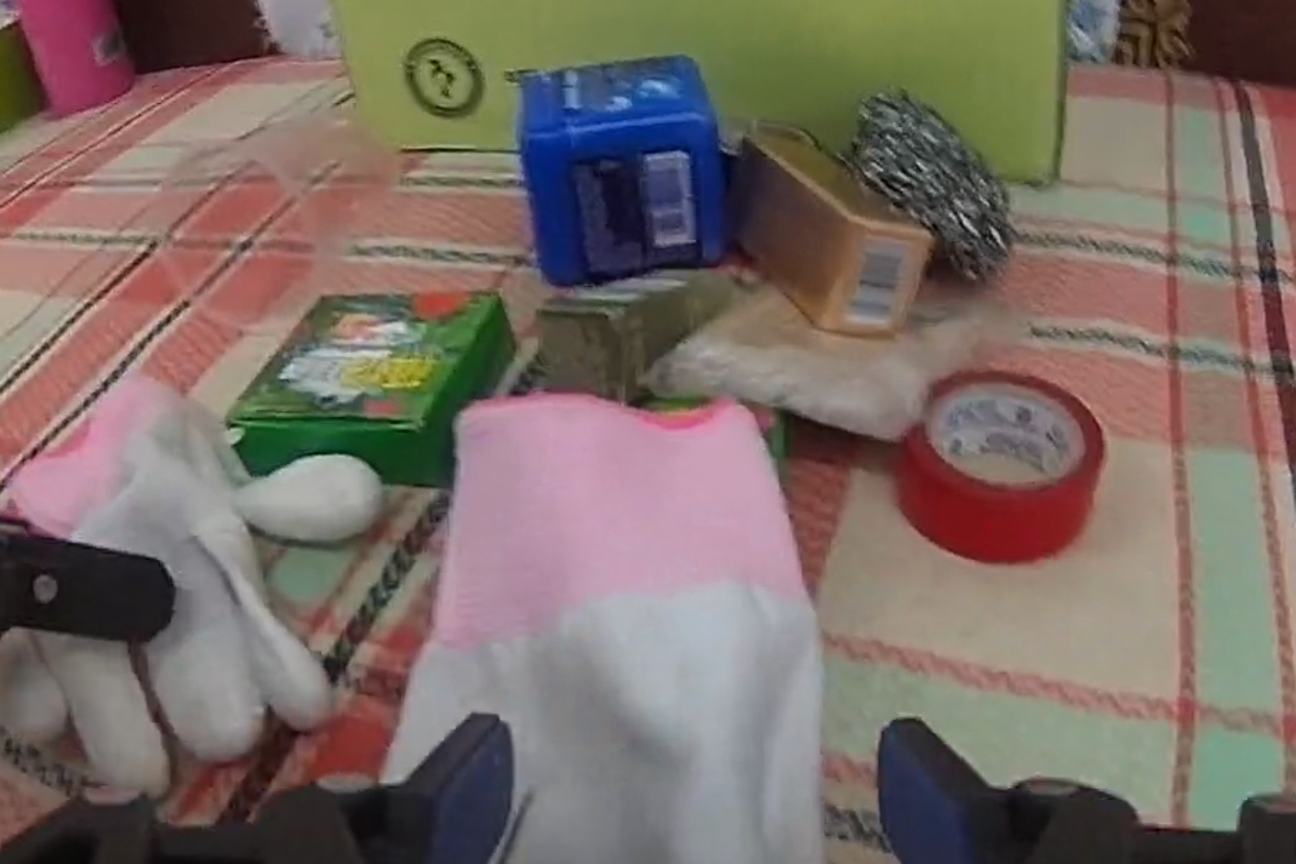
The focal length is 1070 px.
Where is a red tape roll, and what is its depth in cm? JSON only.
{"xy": [1000, 469], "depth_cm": 22.6}
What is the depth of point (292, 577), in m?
0.24
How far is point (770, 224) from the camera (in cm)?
30.1
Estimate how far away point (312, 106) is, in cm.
48.6
